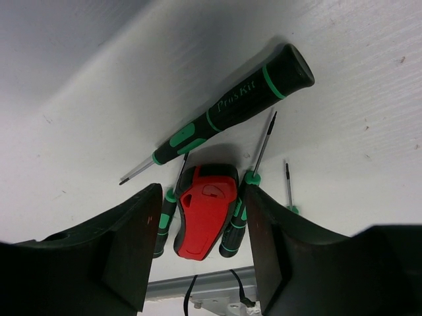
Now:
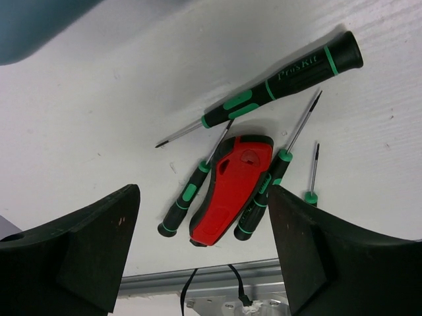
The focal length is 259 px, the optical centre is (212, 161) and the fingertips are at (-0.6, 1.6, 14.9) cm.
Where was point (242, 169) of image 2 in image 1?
[207, 201]
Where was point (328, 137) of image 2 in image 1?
[297, 154]
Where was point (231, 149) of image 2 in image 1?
[189, 185]
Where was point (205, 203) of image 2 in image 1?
[181, 230]
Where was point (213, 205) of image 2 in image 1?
[189, 231]
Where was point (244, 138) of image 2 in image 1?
[202, 171]
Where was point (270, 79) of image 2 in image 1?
[210, 110]
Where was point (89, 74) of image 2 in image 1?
[21, 122]
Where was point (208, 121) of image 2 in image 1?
[158, 159]
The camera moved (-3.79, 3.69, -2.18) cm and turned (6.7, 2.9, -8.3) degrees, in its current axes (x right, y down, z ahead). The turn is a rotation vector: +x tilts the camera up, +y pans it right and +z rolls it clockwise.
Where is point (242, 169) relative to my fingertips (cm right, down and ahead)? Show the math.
Match in image 1: (207, 201)
Lens distortion: small
Corrected for the turn = (207, 201) rotated by (-6.7, -2.9, 8.3) degrees = (185, 231)
Parallax in y = 231 - 169 = 62 px
Pixels from centre = 231 - 161 = 70 px
Depth = (focal length * move down - pixels from centre * move ahead) / parallax = (259 * 3.69 - 70 * (-2.18)) / 62 = (955.71 - (-152.6)) / 62 = 1108.31 / 62 = 17.9 cm
Right of the camera = (x - centre x) * depth / focal length = (242 - 212) * 17.9 / 259 = 2.1 cm
Down from the camera = (y - centre y) * depth / focal length = (169 - 161) * 17.9 / 259 = 0.6 cm
From the fingertips = (right, down, depth) - fingertips = (2.1, 0.6, 17.9) - (-0.6, 1.6, 14.9) = (2.7, -1.0, 3.0) cm
Between the fingers? no
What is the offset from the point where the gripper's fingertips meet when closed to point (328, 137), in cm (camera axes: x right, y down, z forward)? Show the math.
Match in image 1: (297, 154)
Lens distortion: small
Corrected for the turn = (297, 154) rotated by (-6.7, -2.9, 8.3) degrees = (281, 195)
Parallax in y = 195 - 137 = 58 px
Pixels from centre = 195 - 161 = 34 px
Depth = (focal length * move down - pixels from centre * move ahead) / parallax = (259 * 3.69 - 34 * (-2.18)) / 58 = (955.71 - (-74.12)) / 58 = 1029.83 / 58 = 17.8 cm
Right of the camera = (x - centre x) * depth / focal length = (328 - 212) * 17.8 / 259 = 8.0 cm
Down from the camera = (y - centre y) * depth / focal length = (137 - 161) * 17.8 / 259 = -1.6 cm
From the fingertips = (right, down, depth) - fingertips = (8.0, -1.6, 17.8) - (-0.6, 1.6, 14.9) = (8.6, -3.2, 2.9) cm
Between the fingers? no
